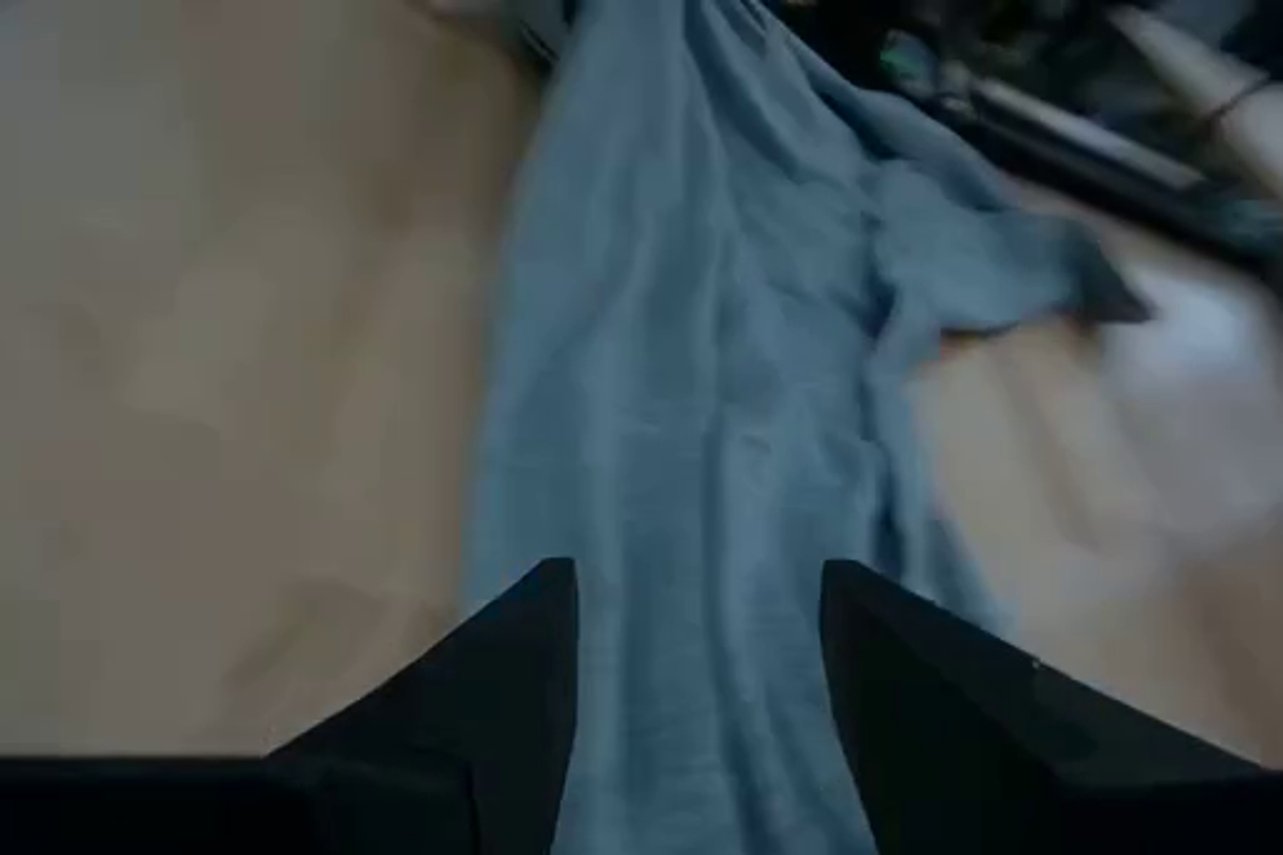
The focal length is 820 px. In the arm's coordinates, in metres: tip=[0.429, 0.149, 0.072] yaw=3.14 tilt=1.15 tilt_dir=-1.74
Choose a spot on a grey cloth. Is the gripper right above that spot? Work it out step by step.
Grey cloth: pixel (761, 228)
Where the gripper would land: (536, 807)
Offset right in the image ≈ 0.070 m
Offset up in the image ≈ 0.226 m
Image right, in the arm's axes = (cos(yaw), sin(yaw)) = (cos(3.14), sin(3.14)) = (-1.000, 0.002)
Image up, in the arm's axes = (-sin(yaw), cos(yaw)) = (-0.002, -1.000)
Move = offset right × image right + offset up × image up = 0.070 × (-1.000, 0.002) + 0.226 × (-0.002, -1.000) = (-0.070, -0.226) m
Goal = tip + move = (0.429, 0.149) + (-0.070, -0.226) = (0.359, -0.077) m
Length of the move = √((-0.070)² + (-0.226)²) = 0.237 m
Lined up (within 0.02 m)? 0.237 ≥ 0.02, so no
